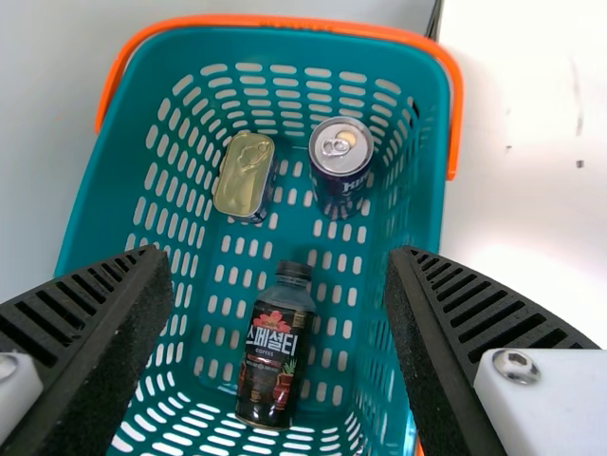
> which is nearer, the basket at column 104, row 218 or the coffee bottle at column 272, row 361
The basket.
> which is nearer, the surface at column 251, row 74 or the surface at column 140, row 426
The surface at column 140, row 426.
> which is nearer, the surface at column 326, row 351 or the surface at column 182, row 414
The surface at column 182, row 414.
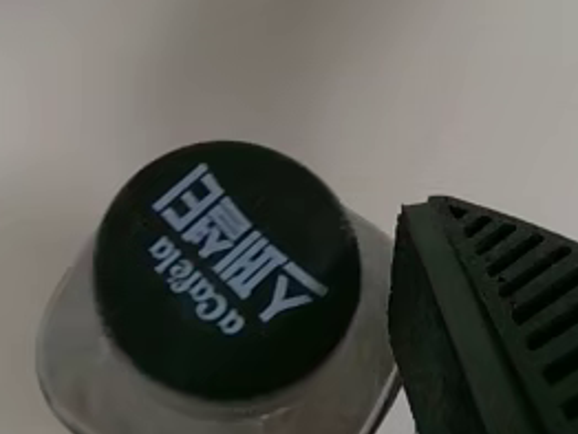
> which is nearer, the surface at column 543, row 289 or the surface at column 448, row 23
The surface at column 543, row 289.
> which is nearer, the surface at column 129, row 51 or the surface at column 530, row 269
The surface at column 530, row 269.
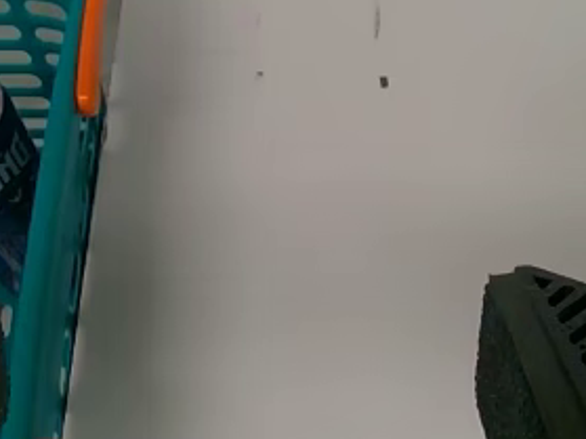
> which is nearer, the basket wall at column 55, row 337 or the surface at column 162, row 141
The basket wall at column 55, row 337.
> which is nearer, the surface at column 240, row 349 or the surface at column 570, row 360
The surface at column 570, row 360.
